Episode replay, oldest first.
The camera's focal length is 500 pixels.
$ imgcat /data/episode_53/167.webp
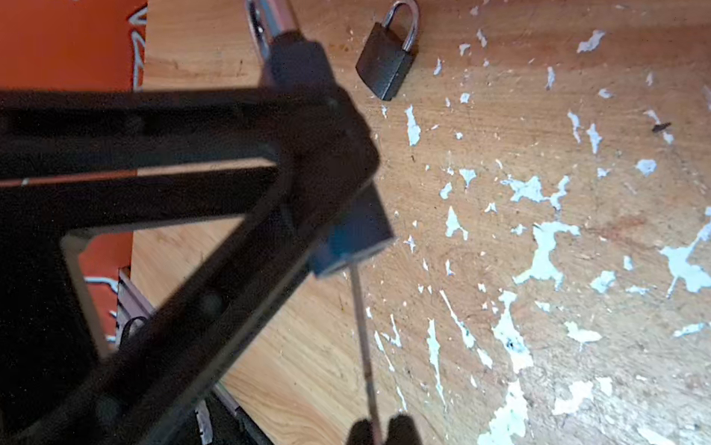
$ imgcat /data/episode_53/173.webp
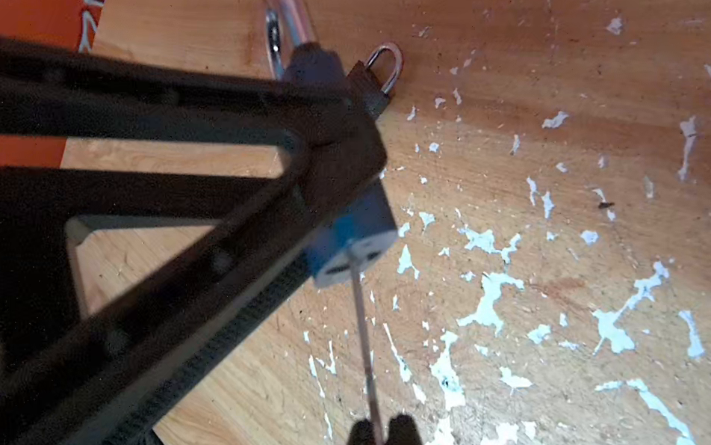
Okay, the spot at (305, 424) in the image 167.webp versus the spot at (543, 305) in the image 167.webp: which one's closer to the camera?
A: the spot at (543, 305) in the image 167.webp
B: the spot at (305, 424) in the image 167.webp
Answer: A
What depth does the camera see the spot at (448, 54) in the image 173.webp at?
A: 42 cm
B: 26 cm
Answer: B
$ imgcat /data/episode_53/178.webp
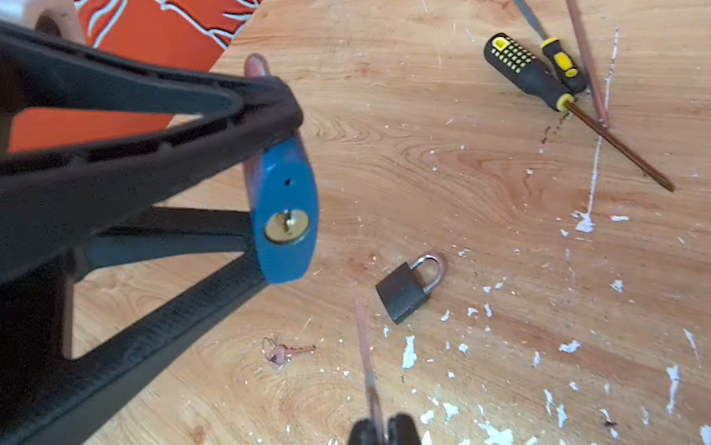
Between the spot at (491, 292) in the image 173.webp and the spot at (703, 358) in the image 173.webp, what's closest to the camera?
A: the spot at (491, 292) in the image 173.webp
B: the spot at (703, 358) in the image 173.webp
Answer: B
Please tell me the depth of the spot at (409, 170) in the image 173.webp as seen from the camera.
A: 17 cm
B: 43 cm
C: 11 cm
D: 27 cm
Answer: D
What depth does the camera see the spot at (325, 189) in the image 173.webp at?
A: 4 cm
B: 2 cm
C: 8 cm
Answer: C
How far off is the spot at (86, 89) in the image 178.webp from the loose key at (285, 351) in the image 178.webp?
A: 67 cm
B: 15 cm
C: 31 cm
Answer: C
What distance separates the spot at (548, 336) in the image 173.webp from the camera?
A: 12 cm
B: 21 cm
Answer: B
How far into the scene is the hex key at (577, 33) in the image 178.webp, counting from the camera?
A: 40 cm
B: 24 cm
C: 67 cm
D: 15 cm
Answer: A
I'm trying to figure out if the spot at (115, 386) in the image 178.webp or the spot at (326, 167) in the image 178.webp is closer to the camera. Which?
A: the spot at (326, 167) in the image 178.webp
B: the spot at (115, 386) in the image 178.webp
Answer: B
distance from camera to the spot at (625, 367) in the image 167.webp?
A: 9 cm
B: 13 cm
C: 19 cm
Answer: C
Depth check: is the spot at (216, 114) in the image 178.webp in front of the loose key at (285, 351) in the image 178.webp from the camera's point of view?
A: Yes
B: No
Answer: A
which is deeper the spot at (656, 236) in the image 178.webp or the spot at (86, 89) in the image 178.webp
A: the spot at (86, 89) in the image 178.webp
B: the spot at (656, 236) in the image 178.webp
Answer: B
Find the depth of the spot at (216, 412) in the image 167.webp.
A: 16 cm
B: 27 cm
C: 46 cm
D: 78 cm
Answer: C
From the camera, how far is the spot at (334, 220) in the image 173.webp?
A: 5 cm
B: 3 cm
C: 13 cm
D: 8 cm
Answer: D
